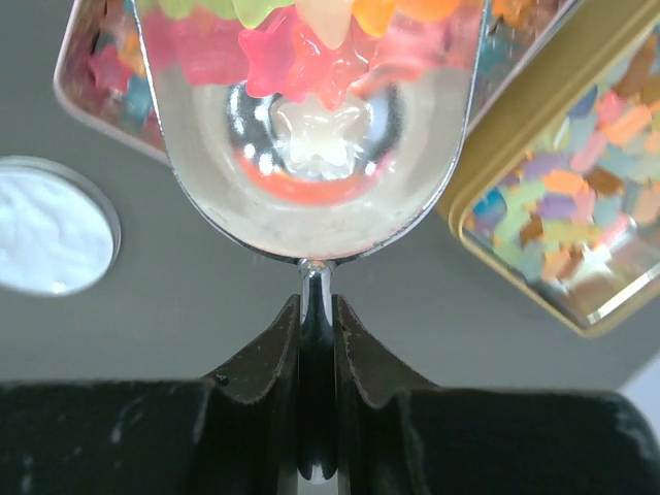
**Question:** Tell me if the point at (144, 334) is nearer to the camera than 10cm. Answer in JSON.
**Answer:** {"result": false}

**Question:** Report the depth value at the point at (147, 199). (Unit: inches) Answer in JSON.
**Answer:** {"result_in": 9.6}

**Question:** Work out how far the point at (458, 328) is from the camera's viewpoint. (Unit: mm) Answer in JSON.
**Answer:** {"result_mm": 362}

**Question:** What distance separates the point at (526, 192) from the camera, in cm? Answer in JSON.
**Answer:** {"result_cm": 28.1}

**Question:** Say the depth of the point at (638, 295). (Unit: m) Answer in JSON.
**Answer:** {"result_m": 0.300}

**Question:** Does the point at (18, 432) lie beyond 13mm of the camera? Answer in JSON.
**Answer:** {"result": true}

